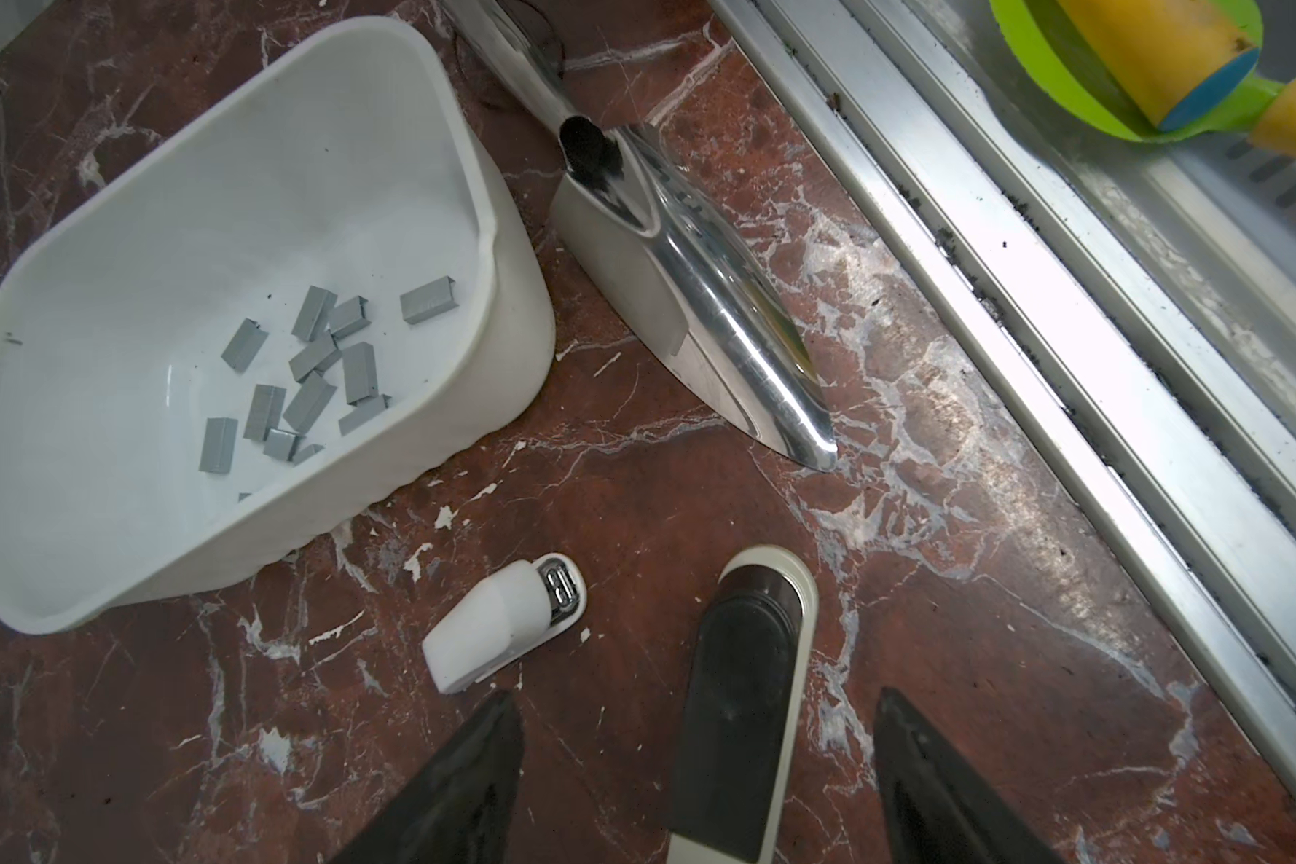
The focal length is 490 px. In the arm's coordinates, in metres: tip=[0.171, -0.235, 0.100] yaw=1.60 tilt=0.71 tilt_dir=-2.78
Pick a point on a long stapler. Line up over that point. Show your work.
Long stapler: pixel (738, 727)
Where the gripper would land: (729, 672)
Error right in the picture ≈ 0.002 m
Error up in the picture ≈ -0.013 m
Picture right, in the arm's axes = (cos(yaw), sin(yaw)) = (cos(1.60), sin(1.60)) = (-0.029, 1.000)
Picture up, in the arm's axes = (-sin(yaw), cos(yaw)) = (-1.000, -0.029)
Move = error right × picture right + error up × picture up = 0.002 × (-0.029, 1.000) + (-0.013) × (-1.000, -0.029) = (0.013, 0.002) m
Target = tip + move = (0.171, -0.235) + (0.013, 0.002) = (0.184, -0.233) m
Distance to move = √(0.013² + 0.002²) = 0.013 m
Lined up before moving (within 0.02 m)? 0.013 < 0.02, so yes
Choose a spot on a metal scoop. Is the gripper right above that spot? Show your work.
Metal scoop: pixel (704, 303)
Where the gripper would land: (729, 672)
Error right in the picture ≈ -0.018 m
Error up in the picture ≈ 0.119 m
Picture right, in the arm's axes = (cos(yaw), sin(yaw)) = (cos(1.60), sin(1.60)) = (-0.029, 1.000)
Picture up, in the arm's axes = (-sin(yaw), cos(yaw)) = (-1.000, -0.029)
Move = error right × picture right + error up × picture up = -0.018 × (-0.029, 1.000) + 0.119 × (-1.000, -0.029) = (-0.118, -0.021) m
Target = tip + move = (0.171, -0.235) + (-0.118, -0.021) = (0.053, -0.256) m
Distance to move = √((-0.118)² + (-0.021)²) = 0.120 m
Lined up (within 0.02 m)? 0.120 ≥ 0.02, so no
